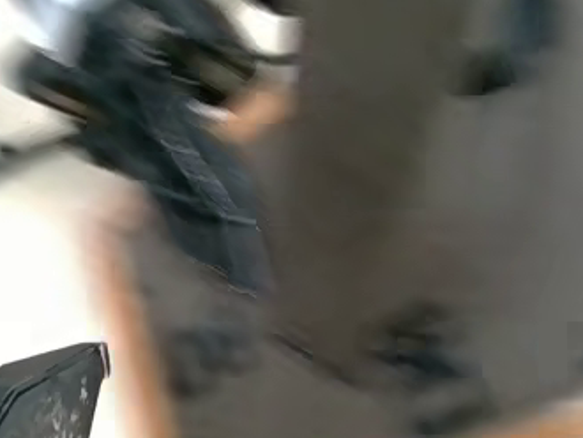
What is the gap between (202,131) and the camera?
0.183 meters

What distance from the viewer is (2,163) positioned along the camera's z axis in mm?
379

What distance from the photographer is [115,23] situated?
209mm

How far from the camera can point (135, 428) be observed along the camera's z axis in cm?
23.6

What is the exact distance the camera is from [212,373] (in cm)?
23.1

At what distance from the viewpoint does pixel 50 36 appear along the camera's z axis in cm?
22.7

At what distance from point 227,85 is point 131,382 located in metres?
0.110

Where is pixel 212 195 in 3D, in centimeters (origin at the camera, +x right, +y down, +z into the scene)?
(-1.9, -0.6, 17.3)

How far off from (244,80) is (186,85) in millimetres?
19

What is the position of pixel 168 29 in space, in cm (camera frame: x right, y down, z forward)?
(-3.4, -5.3, 20.3)

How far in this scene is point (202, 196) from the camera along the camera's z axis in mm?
175

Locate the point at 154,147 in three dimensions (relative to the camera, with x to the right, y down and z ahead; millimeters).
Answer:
(-36, -19, 188)

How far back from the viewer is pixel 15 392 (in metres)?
0.073

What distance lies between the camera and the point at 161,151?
0.612 feet
